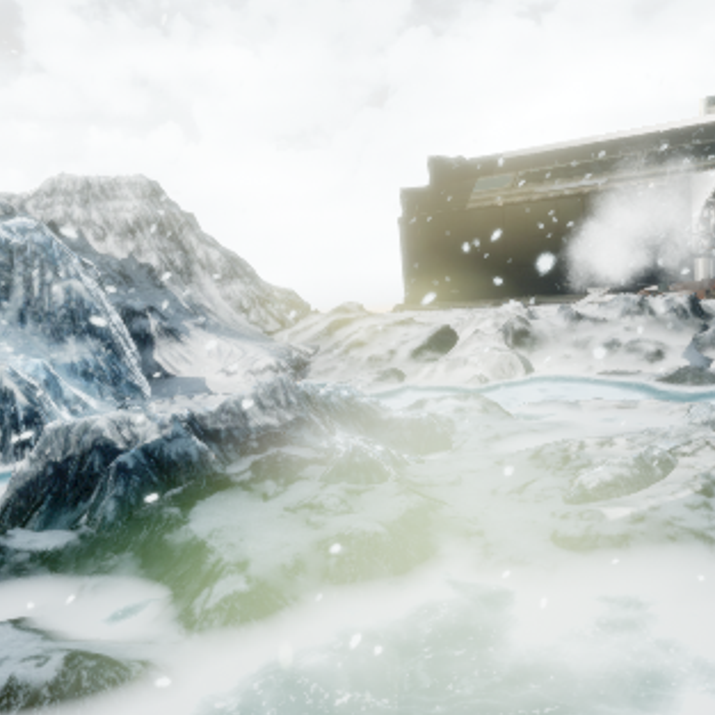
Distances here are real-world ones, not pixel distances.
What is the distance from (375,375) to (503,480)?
24.7ft

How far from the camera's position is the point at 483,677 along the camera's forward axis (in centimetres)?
452

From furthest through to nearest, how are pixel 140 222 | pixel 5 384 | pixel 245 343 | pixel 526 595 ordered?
1. pixel 140 222
2. pixel 245 343
3. pixel 5 384
4. pixel 526 595

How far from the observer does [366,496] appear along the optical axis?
6427 millimetres

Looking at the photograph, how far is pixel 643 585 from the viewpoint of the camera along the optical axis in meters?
5.09

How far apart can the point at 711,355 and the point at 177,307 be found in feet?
42.3

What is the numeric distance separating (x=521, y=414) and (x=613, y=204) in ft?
33.0

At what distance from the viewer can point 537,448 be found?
812 cm

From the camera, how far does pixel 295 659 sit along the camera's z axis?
15.6ft

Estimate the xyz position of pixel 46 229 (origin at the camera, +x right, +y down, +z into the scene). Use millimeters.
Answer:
(-7991, -3279, 19209)

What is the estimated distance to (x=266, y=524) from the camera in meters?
6.17

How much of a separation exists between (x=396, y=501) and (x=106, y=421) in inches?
123

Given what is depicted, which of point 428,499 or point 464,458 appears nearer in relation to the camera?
point 428,499

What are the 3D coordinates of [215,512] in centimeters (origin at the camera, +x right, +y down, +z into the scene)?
(-124, 139, 651)

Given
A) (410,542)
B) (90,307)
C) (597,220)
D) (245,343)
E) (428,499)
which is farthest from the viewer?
(597,220)

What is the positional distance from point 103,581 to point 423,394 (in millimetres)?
8778

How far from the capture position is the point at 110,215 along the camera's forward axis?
2104 centimetres

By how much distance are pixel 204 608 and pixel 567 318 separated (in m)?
11.9

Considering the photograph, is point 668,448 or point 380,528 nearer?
point 380,528

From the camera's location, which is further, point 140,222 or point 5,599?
point 140,222

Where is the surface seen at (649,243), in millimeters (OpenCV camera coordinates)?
(7528, -2906, 18529)

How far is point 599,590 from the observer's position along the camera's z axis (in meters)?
5.09

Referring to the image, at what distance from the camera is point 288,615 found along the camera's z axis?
505 cm
